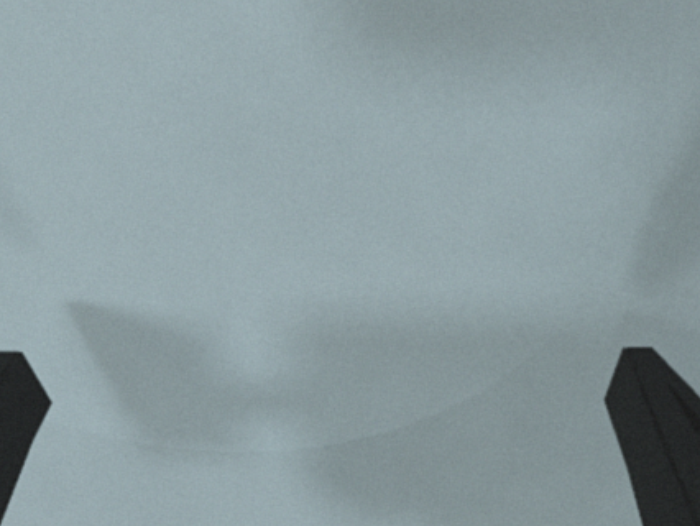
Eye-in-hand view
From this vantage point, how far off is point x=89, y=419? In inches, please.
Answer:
The depth is 5.0 in.
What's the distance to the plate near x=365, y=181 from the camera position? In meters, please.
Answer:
I'd say 0.084 m.
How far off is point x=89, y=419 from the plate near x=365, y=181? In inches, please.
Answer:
My estimate is 3.3 in.
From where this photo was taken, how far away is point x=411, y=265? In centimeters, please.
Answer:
It's about 9.4 cm away.
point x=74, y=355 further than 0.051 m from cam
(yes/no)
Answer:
yes
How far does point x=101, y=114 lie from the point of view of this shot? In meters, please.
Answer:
It's roughly 0.080 m from the lens.
